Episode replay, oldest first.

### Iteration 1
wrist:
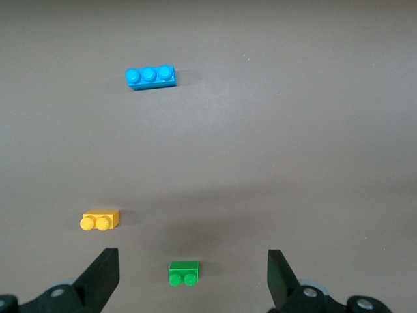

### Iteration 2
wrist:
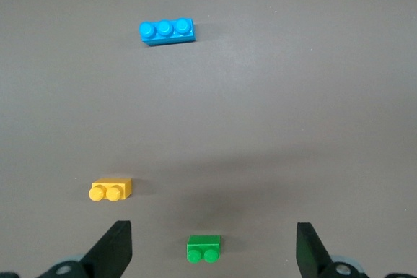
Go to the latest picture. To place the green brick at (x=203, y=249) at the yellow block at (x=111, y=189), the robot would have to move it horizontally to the left in the image.
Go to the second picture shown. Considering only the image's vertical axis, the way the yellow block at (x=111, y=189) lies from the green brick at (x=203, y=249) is up.
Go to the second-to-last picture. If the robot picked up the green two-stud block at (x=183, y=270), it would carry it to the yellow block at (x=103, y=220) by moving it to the left in the frame.
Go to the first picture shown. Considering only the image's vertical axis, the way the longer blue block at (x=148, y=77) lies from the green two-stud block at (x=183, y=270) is up.
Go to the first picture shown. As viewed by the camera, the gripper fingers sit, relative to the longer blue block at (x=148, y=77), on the right.
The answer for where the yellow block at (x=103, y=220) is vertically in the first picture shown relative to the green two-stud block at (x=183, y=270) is up.
